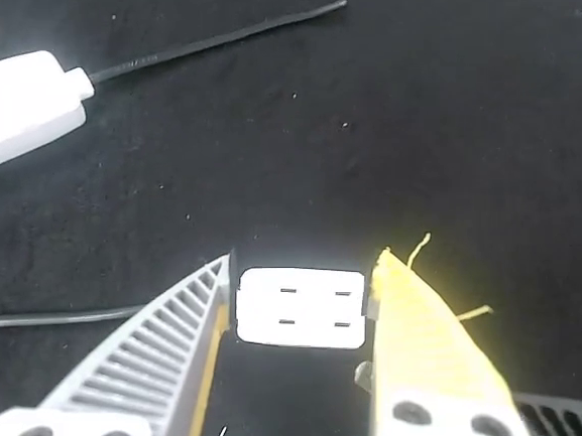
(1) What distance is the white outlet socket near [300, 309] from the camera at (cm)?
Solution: Around 18.0 centimeters.
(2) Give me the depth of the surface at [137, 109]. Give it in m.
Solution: Around 0.207 meters.
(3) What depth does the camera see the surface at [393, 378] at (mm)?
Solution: Around 86 millimeters.
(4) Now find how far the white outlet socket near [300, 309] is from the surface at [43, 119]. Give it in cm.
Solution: Around 12.6 centimeters.
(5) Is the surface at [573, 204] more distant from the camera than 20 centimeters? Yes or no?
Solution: Yes.
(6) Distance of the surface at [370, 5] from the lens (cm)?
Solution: Around 25.0 centimeters.
